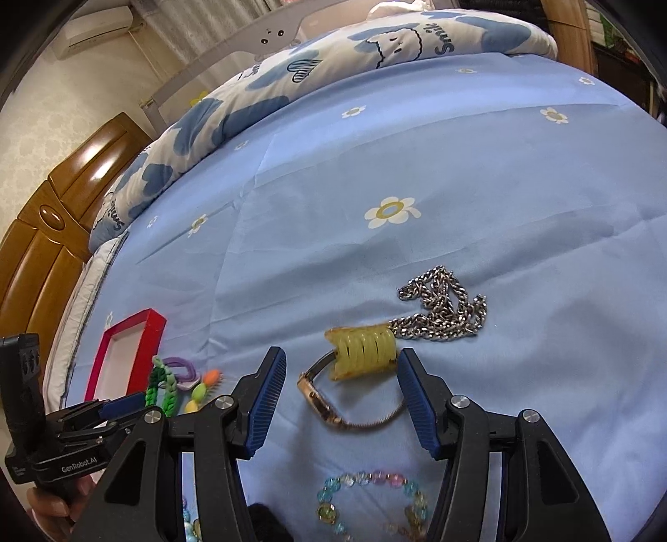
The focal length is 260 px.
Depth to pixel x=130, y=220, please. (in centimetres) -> Estimated at 72.3 cm.
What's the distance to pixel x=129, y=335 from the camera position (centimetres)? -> The camera is 30.7 cm from pixel x=129, y=335.
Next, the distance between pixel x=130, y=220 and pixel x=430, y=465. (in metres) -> Looks like 1.110 m.
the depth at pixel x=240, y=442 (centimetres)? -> I'd say 6.2 cm.
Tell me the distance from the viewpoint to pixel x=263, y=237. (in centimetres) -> It's 26.9 cm away.
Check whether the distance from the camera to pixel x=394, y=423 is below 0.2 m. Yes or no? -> yes
